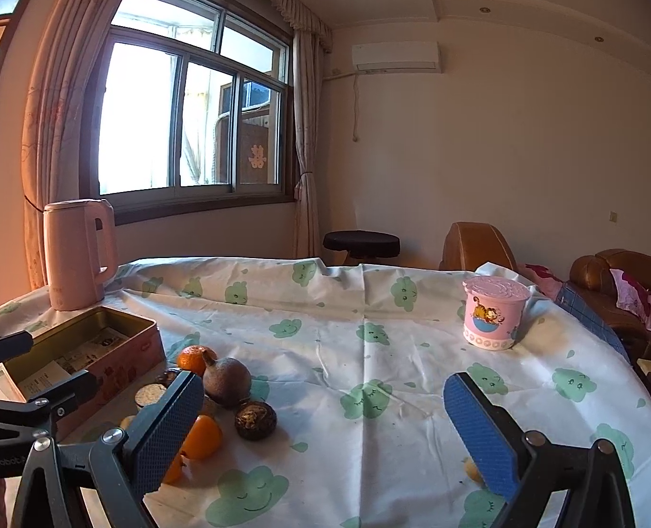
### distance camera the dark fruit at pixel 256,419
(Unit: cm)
20.7 cm

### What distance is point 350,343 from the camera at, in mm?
371 mm

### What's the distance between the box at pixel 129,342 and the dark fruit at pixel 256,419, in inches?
6.8 in

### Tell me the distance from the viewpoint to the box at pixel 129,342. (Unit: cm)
25.9 cm

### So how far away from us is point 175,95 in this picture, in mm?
1334 mm

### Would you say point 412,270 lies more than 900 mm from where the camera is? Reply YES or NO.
NO

